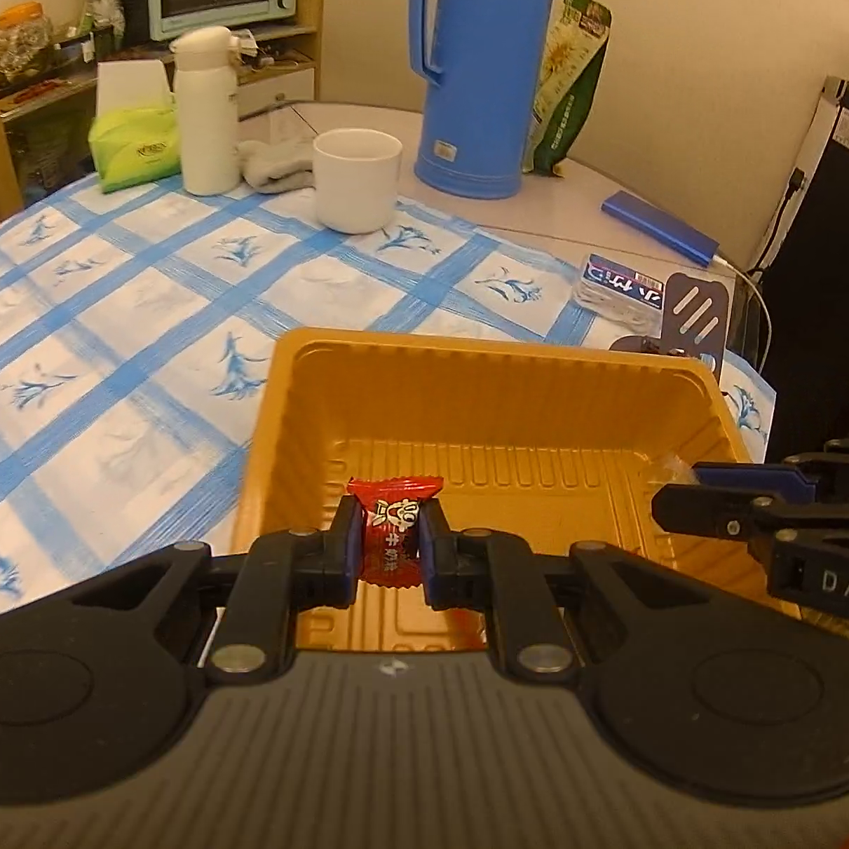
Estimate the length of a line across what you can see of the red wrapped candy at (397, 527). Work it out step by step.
Actual size ≈ 3.2 cm
Opposite edges: (395, 477), (400, 588)
Size in the image = √((400 − 395)² + (588 − 477)²) = 111 px
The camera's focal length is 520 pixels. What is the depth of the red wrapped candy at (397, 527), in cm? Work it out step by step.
Depth = focal length × actual size / size in the image = 520 × 3.2 / 111 = 15.0 cm
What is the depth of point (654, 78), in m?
0.824
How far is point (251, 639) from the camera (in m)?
0.064
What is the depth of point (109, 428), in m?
0.310
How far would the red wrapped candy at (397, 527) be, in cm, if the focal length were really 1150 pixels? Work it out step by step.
Depth = focal length × actual size / size in the image = 1150 × 3.2 / 111 = 33.2 cm
